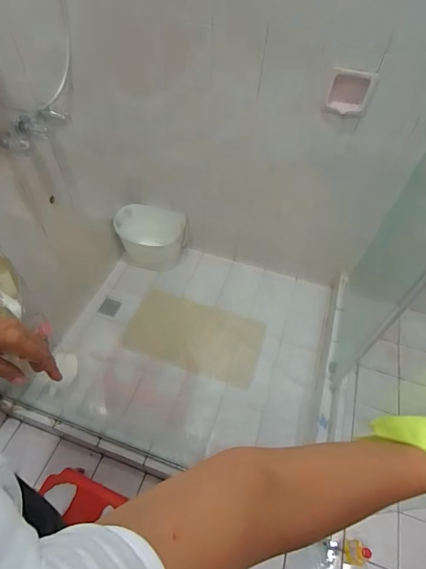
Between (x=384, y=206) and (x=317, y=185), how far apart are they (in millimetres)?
346

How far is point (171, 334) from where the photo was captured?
6.243 ft

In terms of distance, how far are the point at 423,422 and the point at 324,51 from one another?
1.36 meters

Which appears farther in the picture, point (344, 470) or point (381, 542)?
point (381, 542)

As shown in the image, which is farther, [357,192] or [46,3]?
[357,192]

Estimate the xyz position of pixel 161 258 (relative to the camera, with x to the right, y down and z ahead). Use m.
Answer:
(-0.331, -0.168, 2.164)

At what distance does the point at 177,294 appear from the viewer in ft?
6.77

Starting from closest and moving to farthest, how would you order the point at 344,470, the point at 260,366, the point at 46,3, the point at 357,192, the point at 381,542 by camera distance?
the point at 344,470
the point at 46,3
the point at 381,542
the point at 357,192
the point at 260,366

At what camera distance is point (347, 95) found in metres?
1.32

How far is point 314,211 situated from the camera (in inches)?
74.22

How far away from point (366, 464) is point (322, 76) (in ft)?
4.67

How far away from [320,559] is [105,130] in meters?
2.13

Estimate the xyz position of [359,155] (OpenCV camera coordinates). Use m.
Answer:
(0.674, -0.591, 1.561)

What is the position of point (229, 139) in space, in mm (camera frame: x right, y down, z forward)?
(80, -721, 1684)

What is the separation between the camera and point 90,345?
1.78 metres

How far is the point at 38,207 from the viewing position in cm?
133.3

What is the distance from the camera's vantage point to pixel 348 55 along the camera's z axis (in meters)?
1.24

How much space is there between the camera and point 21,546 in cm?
16.6

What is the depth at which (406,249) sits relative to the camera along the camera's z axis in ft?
5.77

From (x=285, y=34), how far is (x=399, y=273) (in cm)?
126.8

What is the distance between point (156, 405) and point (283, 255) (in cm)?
117.2

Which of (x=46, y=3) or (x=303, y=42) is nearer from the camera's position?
(x=46, y=3)

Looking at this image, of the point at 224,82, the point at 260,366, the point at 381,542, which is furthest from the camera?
the point at 260,366
